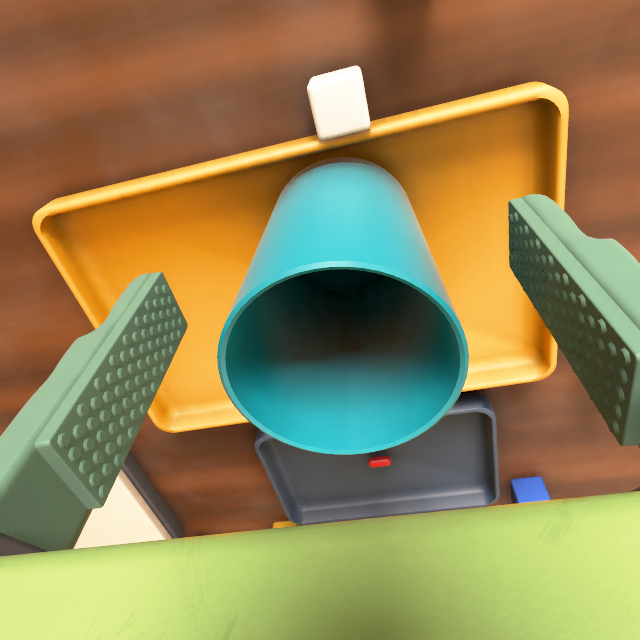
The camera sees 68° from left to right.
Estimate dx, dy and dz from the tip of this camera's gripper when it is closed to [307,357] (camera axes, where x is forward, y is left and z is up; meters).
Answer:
(0.032, 0.009, -0.030)

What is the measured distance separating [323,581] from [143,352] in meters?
0.099

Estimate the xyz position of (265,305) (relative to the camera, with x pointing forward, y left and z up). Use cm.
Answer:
(17.5, 2.0, 0.5)

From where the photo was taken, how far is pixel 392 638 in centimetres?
3.8

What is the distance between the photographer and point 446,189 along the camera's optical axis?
0.654 ft

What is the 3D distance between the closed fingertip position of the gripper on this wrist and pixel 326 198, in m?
0.023

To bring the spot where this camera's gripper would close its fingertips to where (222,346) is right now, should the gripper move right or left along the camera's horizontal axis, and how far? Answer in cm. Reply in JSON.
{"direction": "left", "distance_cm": 3.0}

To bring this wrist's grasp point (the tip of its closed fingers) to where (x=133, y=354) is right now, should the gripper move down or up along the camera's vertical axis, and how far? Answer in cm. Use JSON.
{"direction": "down", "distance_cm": 2.5}

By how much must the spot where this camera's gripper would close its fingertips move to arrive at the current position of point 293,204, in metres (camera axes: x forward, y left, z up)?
(0.011, 0.013, 0.023)

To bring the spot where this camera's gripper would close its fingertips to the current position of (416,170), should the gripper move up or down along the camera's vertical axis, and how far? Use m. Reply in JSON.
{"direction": "up", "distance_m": 0.047}

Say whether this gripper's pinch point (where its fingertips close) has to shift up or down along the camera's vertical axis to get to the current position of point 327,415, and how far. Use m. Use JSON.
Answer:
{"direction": "down", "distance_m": 0.048}

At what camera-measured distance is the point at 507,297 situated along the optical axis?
228 millimetres

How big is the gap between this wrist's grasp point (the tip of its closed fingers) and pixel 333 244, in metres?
0.028

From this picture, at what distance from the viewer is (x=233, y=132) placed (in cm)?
19.4

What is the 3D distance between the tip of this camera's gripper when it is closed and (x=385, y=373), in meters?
0.046

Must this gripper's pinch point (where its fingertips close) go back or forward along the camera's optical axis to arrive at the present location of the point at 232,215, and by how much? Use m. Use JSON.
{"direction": "forward", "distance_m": 0.065}

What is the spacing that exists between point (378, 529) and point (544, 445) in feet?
0.931

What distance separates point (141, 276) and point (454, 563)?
12.9 centimetres

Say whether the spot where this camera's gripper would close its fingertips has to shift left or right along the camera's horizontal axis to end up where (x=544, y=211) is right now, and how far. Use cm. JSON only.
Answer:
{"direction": "right", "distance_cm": 5.3}

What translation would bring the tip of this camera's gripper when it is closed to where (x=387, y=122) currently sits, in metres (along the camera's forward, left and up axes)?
(0.031, -0.021, 0.058)
